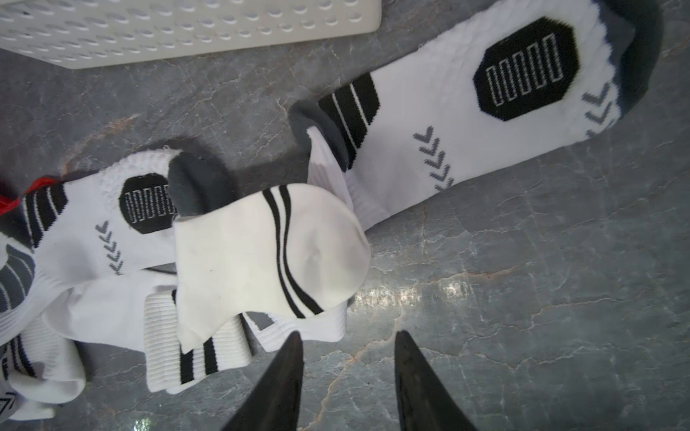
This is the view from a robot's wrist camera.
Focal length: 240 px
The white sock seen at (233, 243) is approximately 7.5 cm in width.
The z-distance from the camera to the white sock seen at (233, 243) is 15.4 cm.
